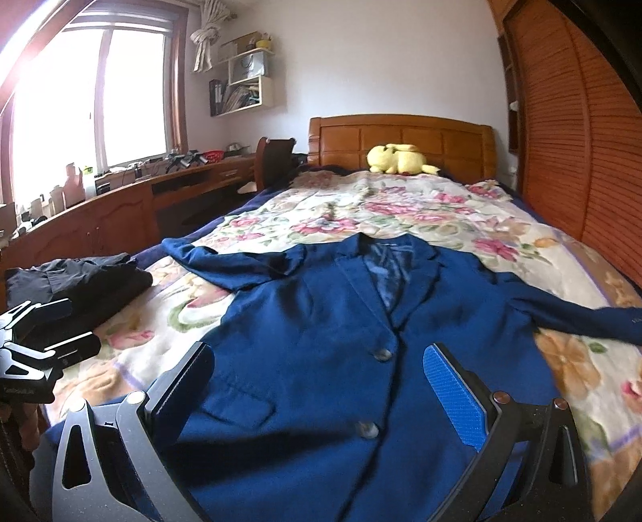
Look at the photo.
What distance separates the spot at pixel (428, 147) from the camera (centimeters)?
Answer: Approximately 146.6 centimeters
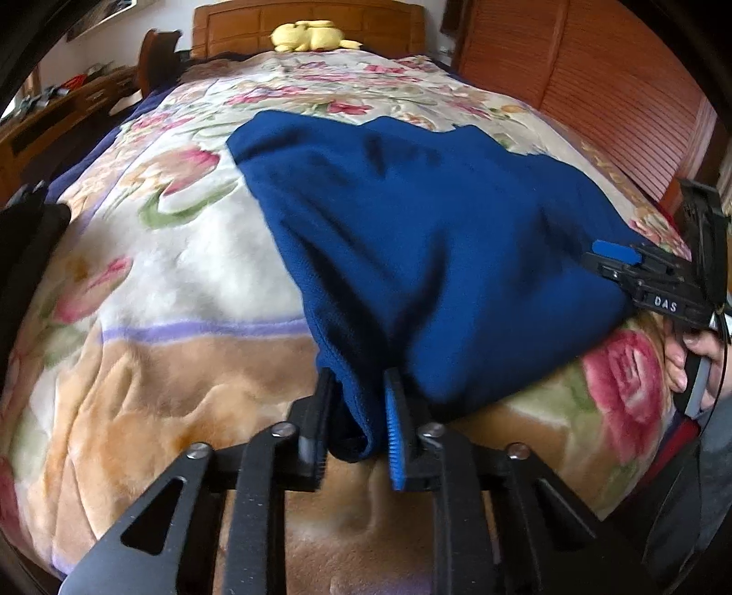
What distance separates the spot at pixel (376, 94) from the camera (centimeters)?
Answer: Approximately 54.1 centimeters
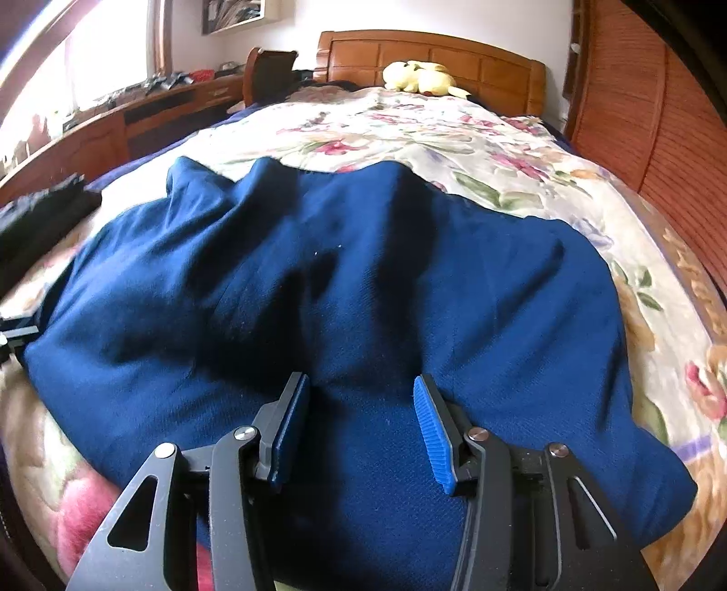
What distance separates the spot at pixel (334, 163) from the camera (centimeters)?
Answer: Approximately 39.8 centimeters
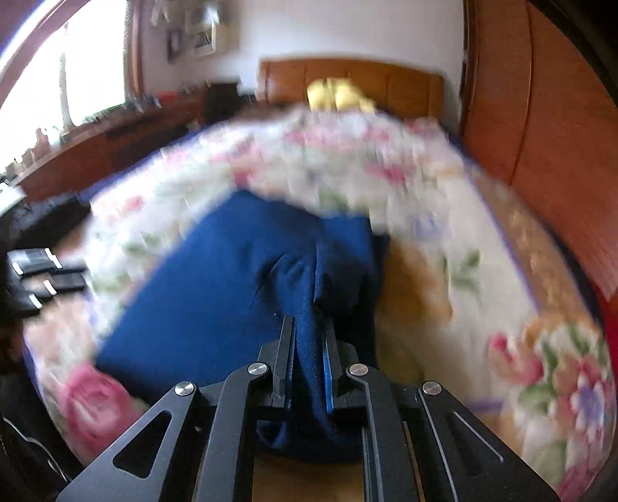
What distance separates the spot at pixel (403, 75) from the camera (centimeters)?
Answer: Approximately 132.7 centimeters
